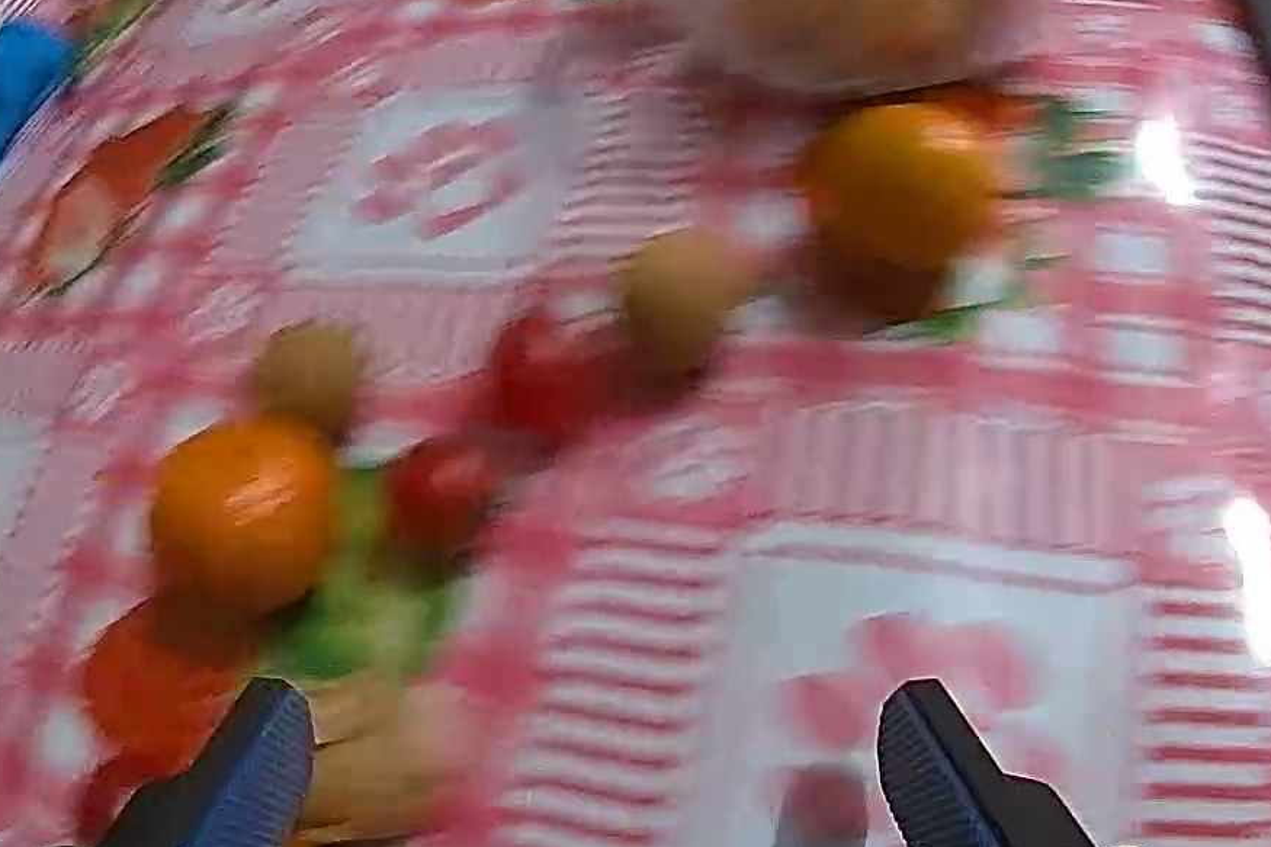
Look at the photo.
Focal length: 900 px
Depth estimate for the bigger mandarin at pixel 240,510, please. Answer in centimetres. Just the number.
14.9
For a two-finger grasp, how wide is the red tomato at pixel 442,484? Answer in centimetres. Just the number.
2.0
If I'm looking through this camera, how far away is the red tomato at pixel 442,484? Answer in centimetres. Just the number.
15.5
